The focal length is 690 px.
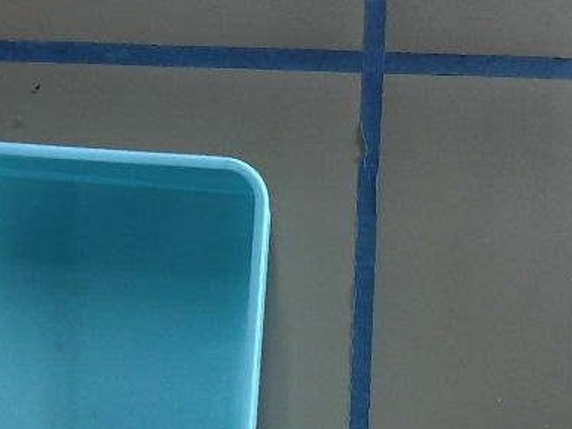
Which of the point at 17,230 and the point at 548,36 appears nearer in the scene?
the point at 548,36

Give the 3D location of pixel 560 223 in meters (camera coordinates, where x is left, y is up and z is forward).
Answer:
(-0.132, -0.004, 0.322)

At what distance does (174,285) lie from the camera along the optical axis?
33.6 cm

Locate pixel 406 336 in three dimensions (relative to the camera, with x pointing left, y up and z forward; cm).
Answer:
(-5.9, -5.9, 32.9)

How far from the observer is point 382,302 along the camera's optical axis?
0.330 meters

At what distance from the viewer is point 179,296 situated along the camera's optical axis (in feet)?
1.103

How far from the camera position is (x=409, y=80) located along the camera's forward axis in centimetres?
32.7

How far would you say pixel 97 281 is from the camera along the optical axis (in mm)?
339

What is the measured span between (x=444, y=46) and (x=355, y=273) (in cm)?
11.6

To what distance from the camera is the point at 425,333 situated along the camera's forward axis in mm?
328

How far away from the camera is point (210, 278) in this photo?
335 millimetres

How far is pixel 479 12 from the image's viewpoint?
0.324m

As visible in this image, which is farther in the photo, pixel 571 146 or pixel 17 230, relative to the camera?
pixel 17 230

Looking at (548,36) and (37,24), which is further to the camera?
(37,24)

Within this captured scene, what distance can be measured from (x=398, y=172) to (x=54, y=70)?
17.2 centimetres

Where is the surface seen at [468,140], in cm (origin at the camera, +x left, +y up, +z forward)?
(-8.7, 3.6, 32.5)

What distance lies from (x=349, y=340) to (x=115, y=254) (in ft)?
0.397

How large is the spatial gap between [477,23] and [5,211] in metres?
0.243

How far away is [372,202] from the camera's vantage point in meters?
0.329

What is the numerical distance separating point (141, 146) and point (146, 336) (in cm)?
9.2

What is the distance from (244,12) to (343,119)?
0.226 ft
